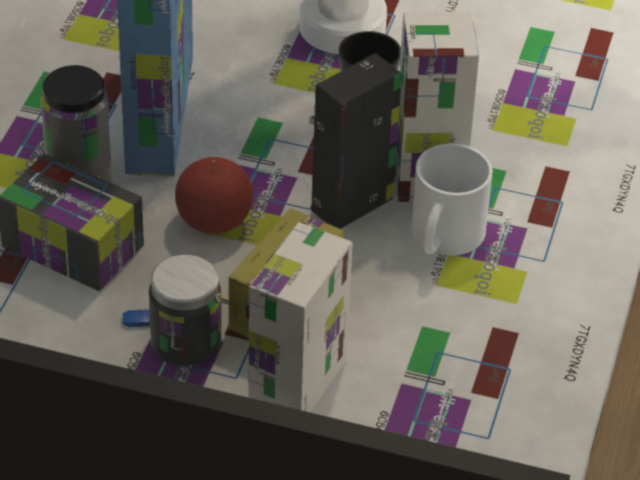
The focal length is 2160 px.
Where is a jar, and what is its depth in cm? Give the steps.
Position in the image: (185, 310)
Endpoints: (184, 255), (186, 365)
Apparent size = √((186 - 184)² + (365 - 255)²) = 110 px
Physical size ≈ 11.1 cm
Depth = focal length · physical size / apparent size = 2160 · 11.1 / 110 = 218.0 cm
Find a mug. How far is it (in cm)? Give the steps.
Position in the image: (451, 199)
Endpoints: (446, 254), (456, 144)
Apparent size = √((456 - 446)² + (254 - 144)²) = 110 px
Physical size ≈ 11.6 cm
Depth = focal length · physical size / apparent size = 2160 · 11.6 / 110 = 227.8 cm
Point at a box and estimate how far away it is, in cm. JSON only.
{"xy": [299, 319], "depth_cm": 200.6}
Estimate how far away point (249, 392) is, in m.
2.11
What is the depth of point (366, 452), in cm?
164.4
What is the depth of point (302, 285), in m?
2.01
